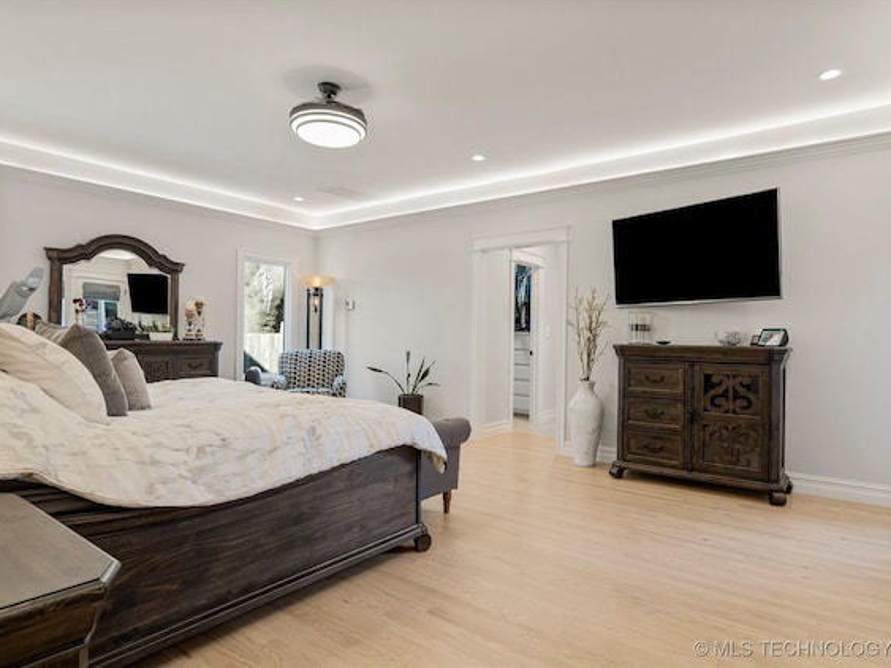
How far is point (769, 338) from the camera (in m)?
3.843
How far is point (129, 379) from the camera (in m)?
2.539
